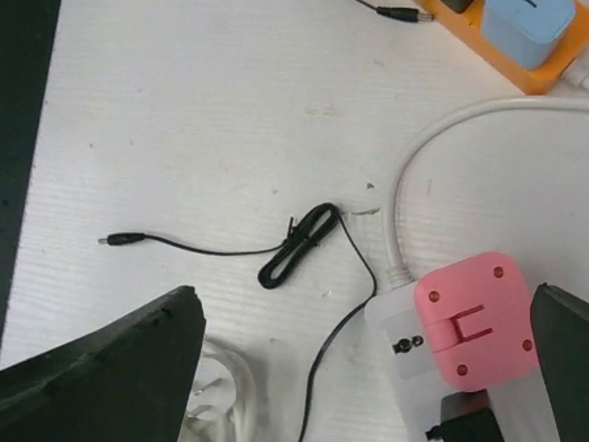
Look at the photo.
### Treating the picture as a map oriented with north at the top, which is further south: the white power strip located at 402,352 or the black adapter located at 475,440?
The black adapter.

### Would you need to subtract from the white power strip located at 402,352's x-coordinate to reach the centre's x?
Yes.

